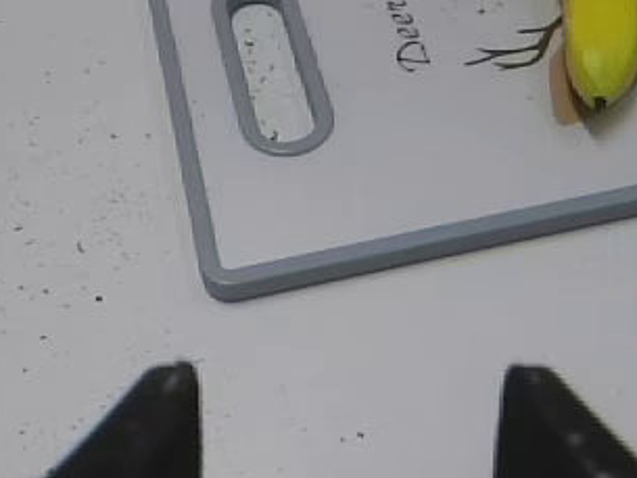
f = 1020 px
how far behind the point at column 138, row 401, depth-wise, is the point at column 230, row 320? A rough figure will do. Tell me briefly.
Around 280 mm, I think.
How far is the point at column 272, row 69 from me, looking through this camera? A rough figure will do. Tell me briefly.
About 457 mm.
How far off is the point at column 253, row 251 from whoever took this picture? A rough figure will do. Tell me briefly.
Estimated at 397 mm.
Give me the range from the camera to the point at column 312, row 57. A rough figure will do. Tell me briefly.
Somewhere near 452 mm.
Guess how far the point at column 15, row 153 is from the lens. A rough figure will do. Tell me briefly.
I'd say 437 mm.
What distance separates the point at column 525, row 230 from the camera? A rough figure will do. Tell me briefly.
It's 398 mm away.
